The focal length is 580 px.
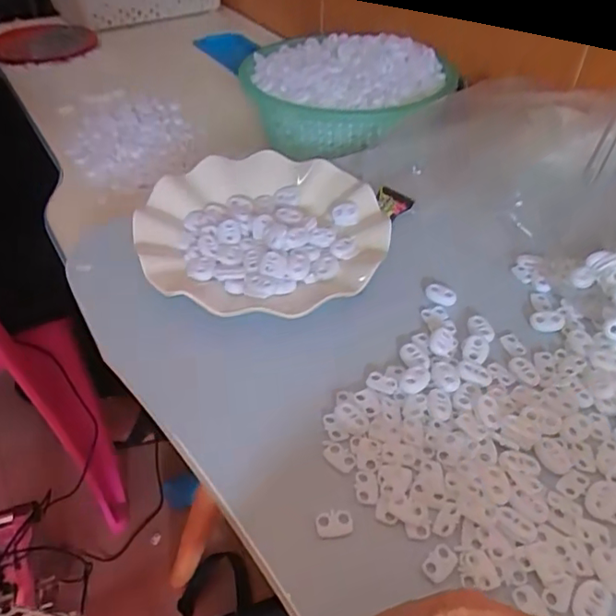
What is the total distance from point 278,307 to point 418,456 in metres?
0.128

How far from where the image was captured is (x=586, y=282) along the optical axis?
40.5 cm

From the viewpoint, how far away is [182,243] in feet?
1.379

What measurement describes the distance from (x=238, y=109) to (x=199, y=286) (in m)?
0.367

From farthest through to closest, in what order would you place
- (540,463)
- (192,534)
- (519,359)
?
(192,534), (519,359), (540,463)

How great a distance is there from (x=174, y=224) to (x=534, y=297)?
0.273 metres

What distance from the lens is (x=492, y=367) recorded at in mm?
364

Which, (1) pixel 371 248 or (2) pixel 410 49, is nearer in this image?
(1) pixel 371 248

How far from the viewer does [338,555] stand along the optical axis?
0.281 meters

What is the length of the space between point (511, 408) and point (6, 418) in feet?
4.298

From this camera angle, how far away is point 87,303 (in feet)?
1.412

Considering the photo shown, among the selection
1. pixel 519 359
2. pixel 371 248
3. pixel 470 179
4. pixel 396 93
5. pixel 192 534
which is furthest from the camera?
pixel 192 534

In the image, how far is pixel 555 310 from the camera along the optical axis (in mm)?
401

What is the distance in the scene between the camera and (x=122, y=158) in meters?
0.673

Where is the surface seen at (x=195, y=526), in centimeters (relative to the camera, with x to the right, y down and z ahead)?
(-14.9, 28.8, 76.3)

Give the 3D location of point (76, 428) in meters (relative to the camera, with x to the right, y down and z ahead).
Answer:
(-0.358, 0.186, 0.893)

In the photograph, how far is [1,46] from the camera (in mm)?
901

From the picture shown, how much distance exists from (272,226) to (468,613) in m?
0.286

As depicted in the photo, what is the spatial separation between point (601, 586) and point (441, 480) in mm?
85

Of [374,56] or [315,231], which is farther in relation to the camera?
[374,56]

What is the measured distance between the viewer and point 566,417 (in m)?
0.335

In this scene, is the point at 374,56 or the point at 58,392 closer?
the point at 374,56

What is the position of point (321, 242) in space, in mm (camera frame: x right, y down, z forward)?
(10, -48, 422)
